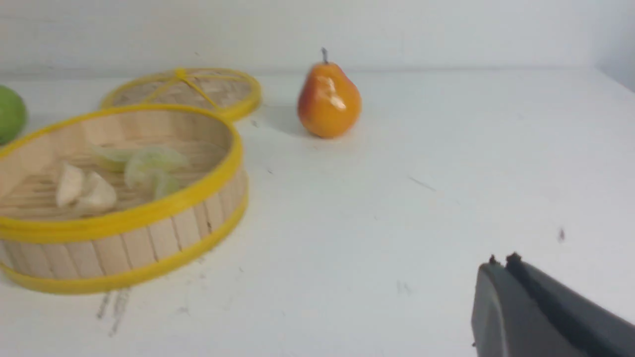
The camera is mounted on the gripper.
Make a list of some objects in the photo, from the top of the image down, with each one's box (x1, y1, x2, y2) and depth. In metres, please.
orange pear: [298, 48, 362, 138], 0.519 m
bamboo steamer basket: [101, 68, 261, 120], 0.626 m
green fruit: [0, 85, 26, 145], 0.546 m
bamboo steamer basket: [0, 105, 248, 294], 0.320 m
pale green vegetable: [90, 145, 137, 172], 0.427 m
pale green vegetable: [124, 146, 189, 188], 0.420 m
white dumpling: [56, 162, 85, 207], 0.400 m
pale green vegetable: [151, 170, 181, 200], 0.383 m
white dumpling: [75, 172, 117, 215], 0.372 m

